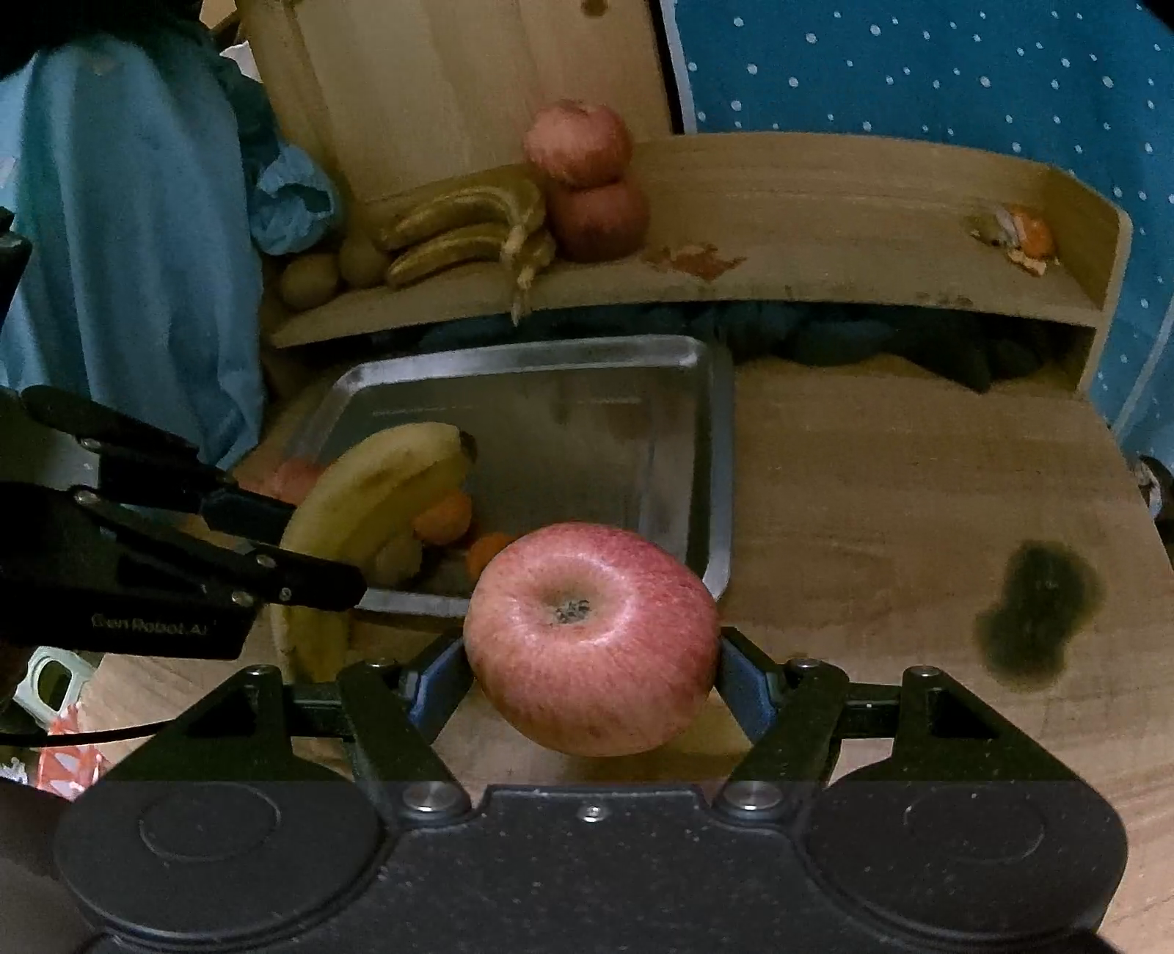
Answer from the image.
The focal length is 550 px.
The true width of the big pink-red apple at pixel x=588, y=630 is 0.06 meters.
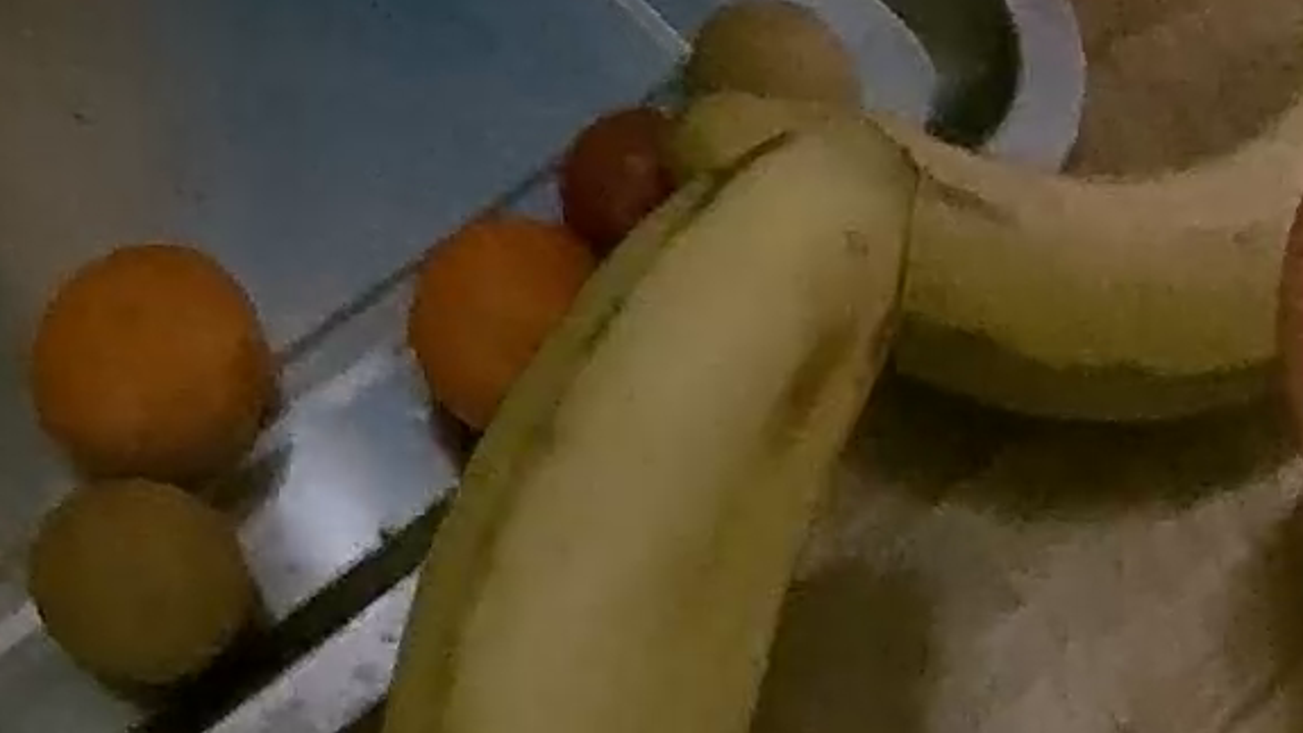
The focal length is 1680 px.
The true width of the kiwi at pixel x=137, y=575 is 0.03 meters.
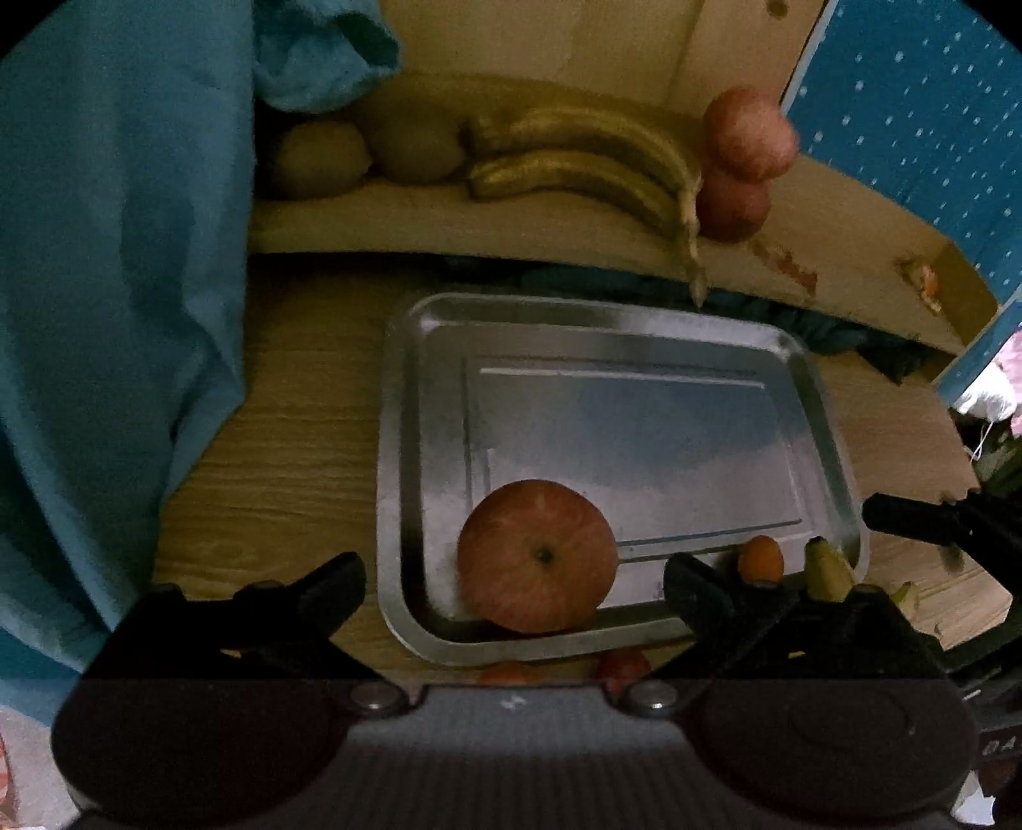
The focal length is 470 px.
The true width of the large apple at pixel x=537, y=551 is 0.06 meters.
